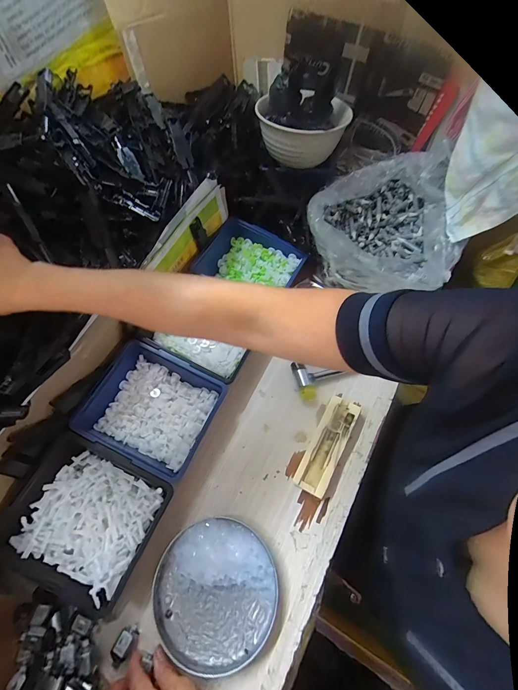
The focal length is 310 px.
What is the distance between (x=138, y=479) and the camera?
0.402 metres

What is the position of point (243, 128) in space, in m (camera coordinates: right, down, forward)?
(-0.030, -0.409, 0.583)

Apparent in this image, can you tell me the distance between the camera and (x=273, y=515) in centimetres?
41.2

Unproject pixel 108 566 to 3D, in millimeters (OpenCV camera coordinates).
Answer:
(-172, 253, 352)

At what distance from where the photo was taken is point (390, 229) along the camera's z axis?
1.877 ft

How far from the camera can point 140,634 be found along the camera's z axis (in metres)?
0.359

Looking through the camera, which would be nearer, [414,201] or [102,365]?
[102,365]

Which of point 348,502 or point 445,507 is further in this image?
point 348,502

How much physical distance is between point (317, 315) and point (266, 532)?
1.012 feet

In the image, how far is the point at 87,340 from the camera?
0.411 m

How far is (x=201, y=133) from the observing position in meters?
0.566

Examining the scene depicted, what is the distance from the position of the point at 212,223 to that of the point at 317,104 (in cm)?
28.8

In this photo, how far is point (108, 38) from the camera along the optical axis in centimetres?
51.2

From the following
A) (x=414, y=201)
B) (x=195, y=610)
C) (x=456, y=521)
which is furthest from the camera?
(x=414, y=201)

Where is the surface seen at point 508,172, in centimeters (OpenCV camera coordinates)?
(35.2, -24.4, 43.5)

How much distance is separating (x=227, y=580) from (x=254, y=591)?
0.113 ft

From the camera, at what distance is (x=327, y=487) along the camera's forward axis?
0.407 meters

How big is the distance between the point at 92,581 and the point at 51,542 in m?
0.067

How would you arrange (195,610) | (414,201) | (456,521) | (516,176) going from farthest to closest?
(414,201) → (516,176) → (195,610) → (456,521)

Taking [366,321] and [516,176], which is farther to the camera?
[516,176]

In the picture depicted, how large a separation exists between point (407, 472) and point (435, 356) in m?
0.131

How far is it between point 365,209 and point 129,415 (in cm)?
54.5

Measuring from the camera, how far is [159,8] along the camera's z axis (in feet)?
1.623
